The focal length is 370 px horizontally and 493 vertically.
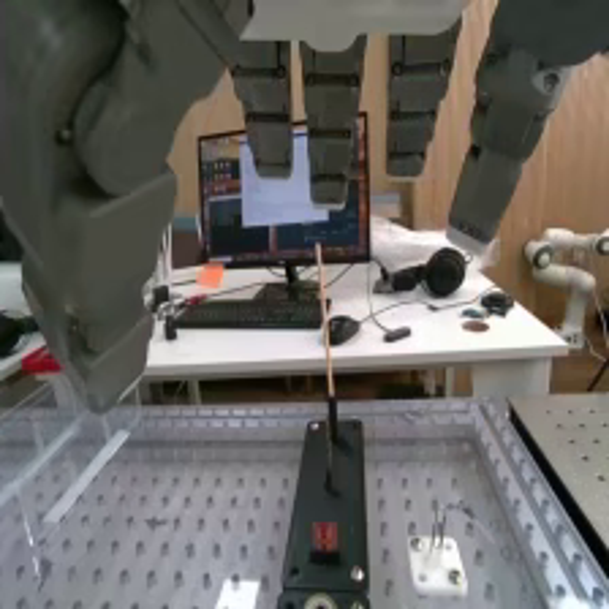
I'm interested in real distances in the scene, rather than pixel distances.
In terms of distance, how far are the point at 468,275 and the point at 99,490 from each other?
1083mm

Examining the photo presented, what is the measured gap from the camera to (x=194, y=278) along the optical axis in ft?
4.830

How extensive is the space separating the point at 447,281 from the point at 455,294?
46mm

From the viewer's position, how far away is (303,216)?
3.666ft

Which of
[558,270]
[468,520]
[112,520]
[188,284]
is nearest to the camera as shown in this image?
[468,520]

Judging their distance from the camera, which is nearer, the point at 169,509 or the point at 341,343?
the point at 169,509

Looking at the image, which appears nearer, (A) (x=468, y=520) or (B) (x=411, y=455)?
(A) (x=468, y=520)

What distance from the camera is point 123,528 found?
0.358 m

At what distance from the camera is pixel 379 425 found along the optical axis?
45.8cm

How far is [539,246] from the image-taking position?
7.522ft

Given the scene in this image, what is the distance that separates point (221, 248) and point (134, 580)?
943 millimetres

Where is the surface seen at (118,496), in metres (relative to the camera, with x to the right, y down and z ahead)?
(-0.205, 0.157, 0.398)

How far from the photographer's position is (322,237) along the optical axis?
1.109m

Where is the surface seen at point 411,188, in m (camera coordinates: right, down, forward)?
(0.710, -0.592, 2.556)

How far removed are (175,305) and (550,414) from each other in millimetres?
1027

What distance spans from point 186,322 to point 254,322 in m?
0.202

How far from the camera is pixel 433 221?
8.265 feet

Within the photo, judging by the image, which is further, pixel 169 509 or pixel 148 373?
pixel 148 373

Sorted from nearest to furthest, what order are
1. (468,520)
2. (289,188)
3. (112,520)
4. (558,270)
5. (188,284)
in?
(468,520)
(112,520)
(289,188)
(188,284)
(558,270)

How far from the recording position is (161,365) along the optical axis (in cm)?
83.7

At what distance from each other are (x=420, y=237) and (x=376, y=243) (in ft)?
0.431

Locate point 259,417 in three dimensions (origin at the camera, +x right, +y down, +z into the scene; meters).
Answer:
(-0.066, 0.116, 0.501)

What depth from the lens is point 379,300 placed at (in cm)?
106.5
